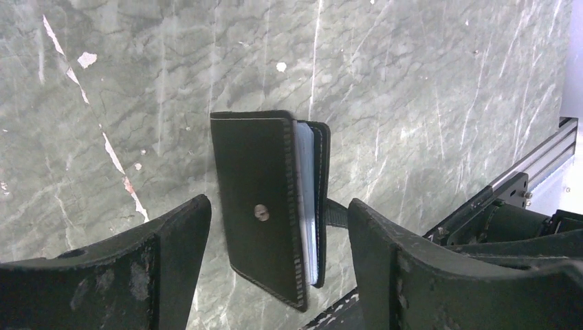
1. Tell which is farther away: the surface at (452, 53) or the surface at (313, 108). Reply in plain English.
Looks like the surface at (452, 53).
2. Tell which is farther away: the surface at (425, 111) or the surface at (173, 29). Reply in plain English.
Looks like the surface at (425, 111).
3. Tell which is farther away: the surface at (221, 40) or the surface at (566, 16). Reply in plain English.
Looks like the surface at (566, 16).
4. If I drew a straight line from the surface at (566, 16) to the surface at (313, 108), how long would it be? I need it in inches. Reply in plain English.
Just about 17.4 in.
